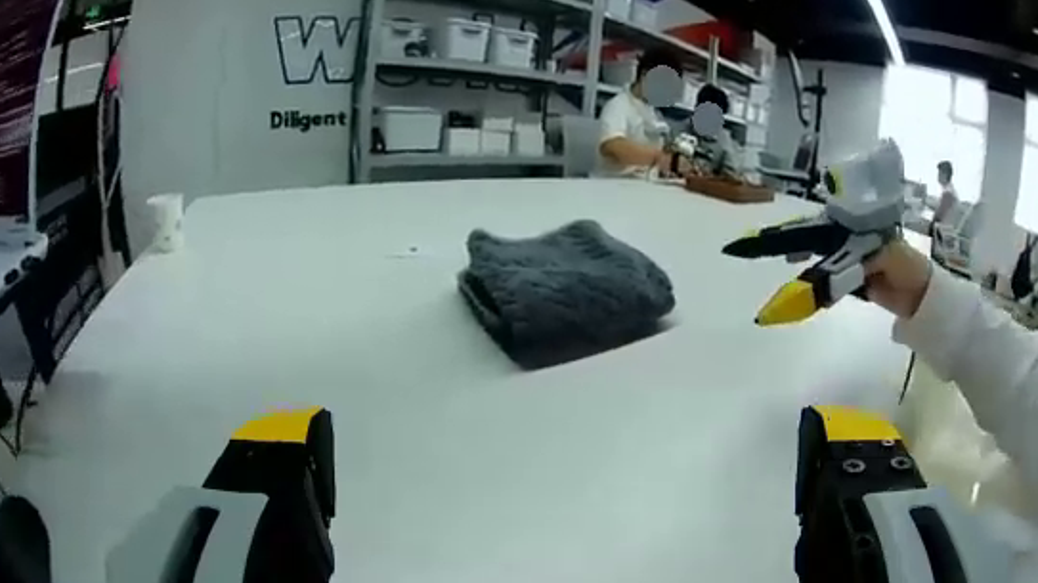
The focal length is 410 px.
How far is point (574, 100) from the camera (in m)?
3.410
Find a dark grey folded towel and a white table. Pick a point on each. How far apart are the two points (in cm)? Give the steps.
Dark grey folded towel: at (566, 285), depth ~ 36.4 cm
White table: at (515, 543), depth ~ 16.2 cm
Offset across the image ~ 11.5 cm
Depth offset = 36.4 - 16.2 = 20.2 cm
Total distance = sqrt(offset across the image**2 + depth offset**2) = sqrt(11.5**2 + 20.2**2) = 23.2 cm
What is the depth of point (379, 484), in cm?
18.4
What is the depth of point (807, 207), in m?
1.519
